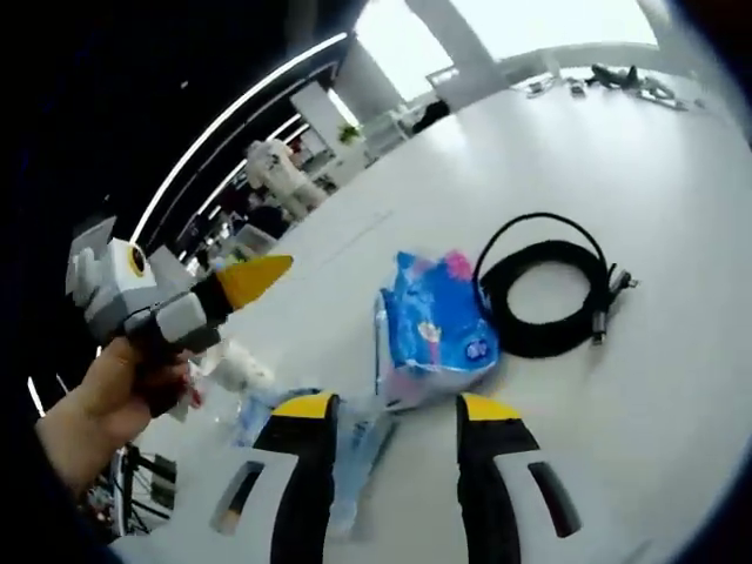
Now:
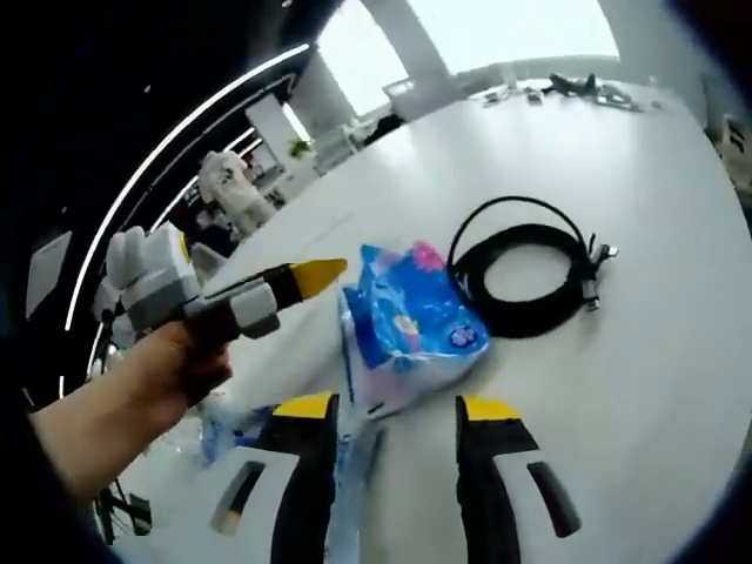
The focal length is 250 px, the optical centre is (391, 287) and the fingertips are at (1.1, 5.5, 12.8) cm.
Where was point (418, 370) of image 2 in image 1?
[430, 377]
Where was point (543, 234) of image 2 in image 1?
[568, 252]
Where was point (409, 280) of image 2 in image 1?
[441, 287]
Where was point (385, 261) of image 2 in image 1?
[420, 268]
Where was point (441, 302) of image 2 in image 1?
[465, 312]
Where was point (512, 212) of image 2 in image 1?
[540, 228]
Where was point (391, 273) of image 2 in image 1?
[425, 279]
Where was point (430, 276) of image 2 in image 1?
[461, 285]
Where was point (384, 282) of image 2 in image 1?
[417, 288]
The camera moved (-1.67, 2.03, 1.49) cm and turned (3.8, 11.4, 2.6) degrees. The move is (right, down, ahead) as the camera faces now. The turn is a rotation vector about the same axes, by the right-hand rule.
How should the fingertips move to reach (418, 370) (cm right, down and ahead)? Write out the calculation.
Match in image 1: (430, 377)
Lens distortion: small
Corrected for the turn = (430, 377) rotated by (-3.8, -11.4, -2.6) degrees = (385, 394)
Parallax in x = 385 - 418 = -33 px
Pixels from centre = 385 - 391 = -6 px
Depth = (focal length · move right - pixels from centre · move ahead) / parallax = (250 · (-1.67) - (-6) · 1.49) / (-33) = (-417.5 - (-8.94)) / (-33) = -408.56 / (-33) = 12.4 cm
Right of the camera ≈ 1.4 cm
Down from the camera ≈ 4.3 cm
From the fingertips = (right, down, depth) - fingertips = (1.4, 4.3, 12.4) - (1.1, 5.5, 12.8) = (0.3, -1.2, -0.4) cm
If I closed now, would that point be between the fingertips? maybe
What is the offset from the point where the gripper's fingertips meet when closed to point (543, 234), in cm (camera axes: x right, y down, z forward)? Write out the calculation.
Match in image 1: (568, 252)
Lens distortion: too large to triangulate
Estimated depth ≈ 17.3 cm
Right of the camera ≈ 12.4 cm
Down from the camera ≈ -4.4 cm
From the fingertips = (right, down, depth) - fingertips = (12.4, -4.4, 17.3) - (1.1, 5.5, 12.8) = (11.3, -9.9, 4.5) cm
If I closed now, would that point be between the fingertips? no
